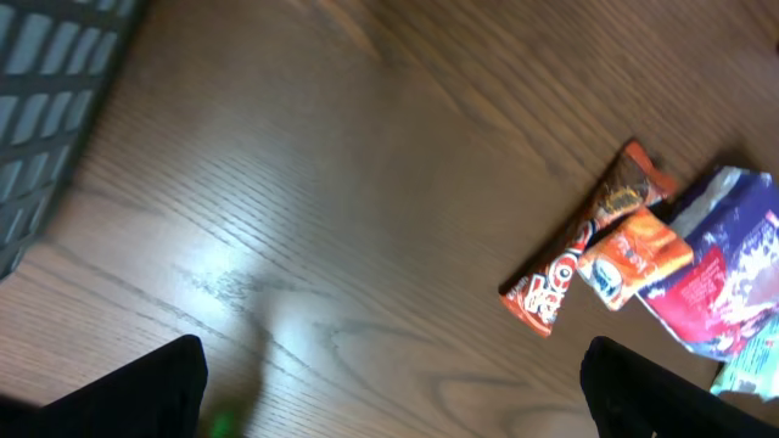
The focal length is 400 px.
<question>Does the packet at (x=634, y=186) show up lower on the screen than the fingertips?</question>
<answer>no</answer>
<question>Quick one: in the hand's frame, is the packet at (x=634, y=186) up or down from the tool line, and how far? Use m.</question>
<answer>down: 0.043 m</answer>
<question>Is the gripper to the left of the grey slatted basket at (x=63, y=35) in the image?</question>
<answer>no</answer>
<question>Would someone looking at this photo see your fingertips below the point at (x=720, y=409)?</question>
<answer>no</answer>
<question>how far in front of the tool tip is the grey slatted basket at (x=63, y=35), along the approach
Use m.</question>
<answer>about 0.120 m</answer>
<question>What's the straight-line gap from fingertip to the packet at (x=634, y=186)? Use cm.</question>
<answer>about 30.3 cm</answer>
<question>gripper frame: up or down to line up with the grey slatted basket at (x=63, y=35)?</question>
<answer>up</answer>
